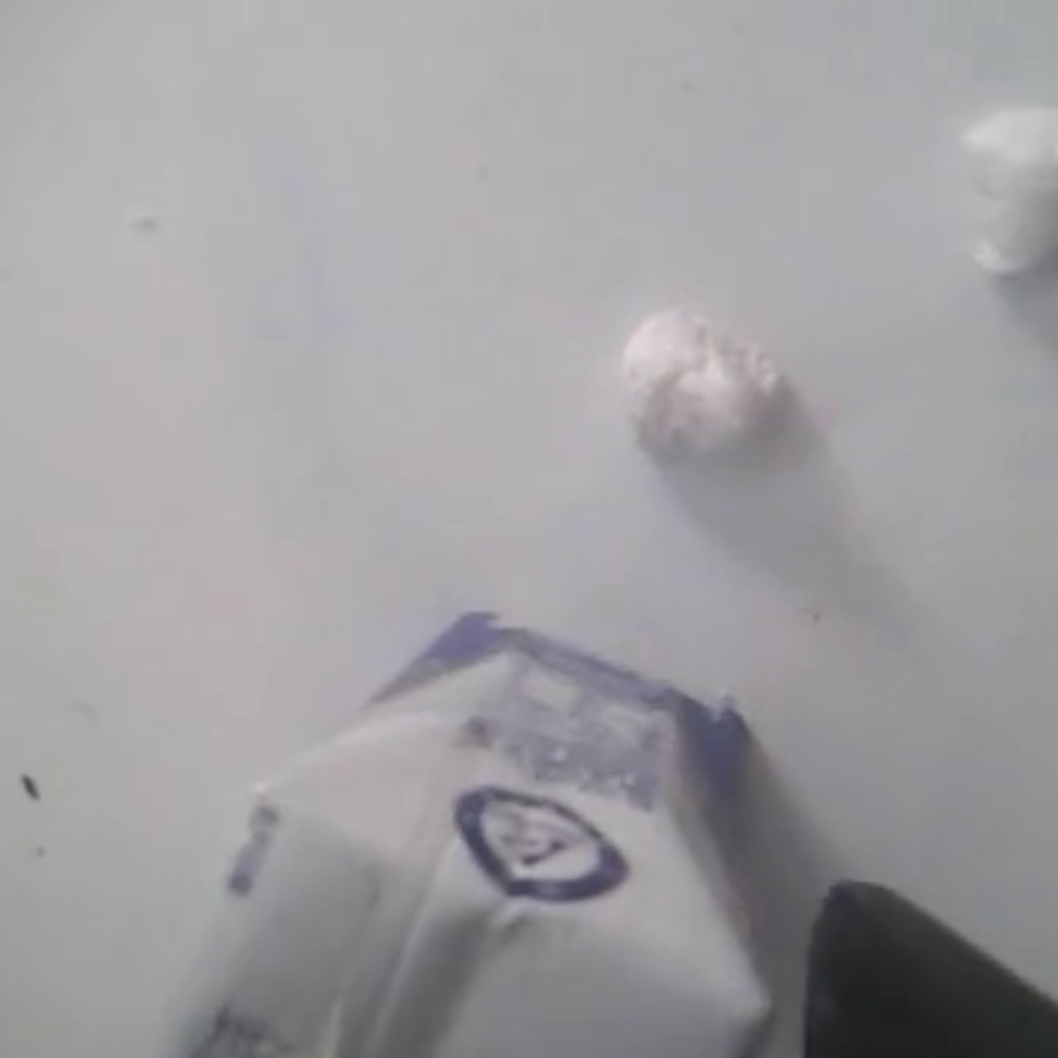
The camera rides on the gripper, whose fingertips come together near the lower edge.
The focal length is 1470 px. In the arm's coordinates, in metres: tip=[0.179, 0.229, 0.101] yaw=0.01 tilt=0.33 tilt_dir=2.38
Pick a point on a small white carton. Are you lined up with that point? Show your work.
Small white carton: pixel (424, 1044)
Where the gripper would land: (346, 1040)
Offset right in the picture ≈ 0.009 m
Offset up in the picture ≈ 0.007 m
Picture right, in the arm's axes = (cos(yaw), sin(yaw)) = (cos(0.01), sin(0.01)) = (1.000, 0.010)
Picture up, in the arm's axes = (-sin(yaw), cos(yaw)) = (-0.010, 1.000)
Move = offset right · picture right + offset up · picture up = 0.009 · (1.000, 0.010) + 0.007 · (-0.010, 1.000) = (0.009, 0.007) m
New position = tip + move = (0.179, 0.229) + (0.009, 0.007) = (0.188, 0.236) m
Distance to move = √(0.009² + 0.007²) = 0.011 m
Lined up (within 0.02 m)? 0.011 < 0.02, so yes
